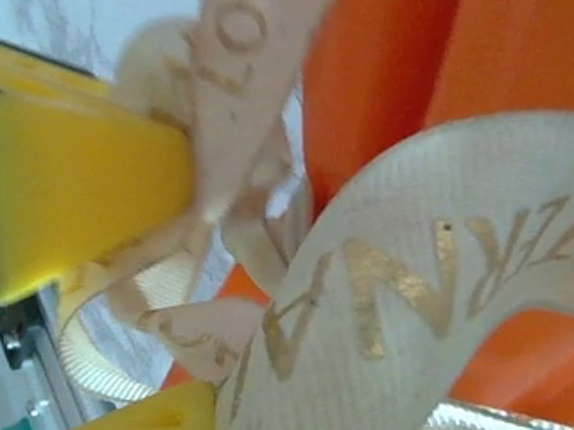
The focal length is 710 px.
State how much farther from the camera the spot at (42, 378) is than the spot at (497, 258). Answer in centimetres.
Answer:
40.4 centimetres.
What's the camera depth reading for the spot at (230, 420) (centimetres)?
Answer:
7.0 centimetres.
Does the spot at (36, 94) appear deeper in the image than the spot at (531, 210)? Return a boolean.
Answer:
True
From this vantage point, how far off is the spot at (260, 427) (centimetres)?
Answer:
6.6 centimetres.
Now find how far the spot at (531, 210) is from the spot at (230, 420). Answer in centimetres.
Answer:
3.8 centimetres.
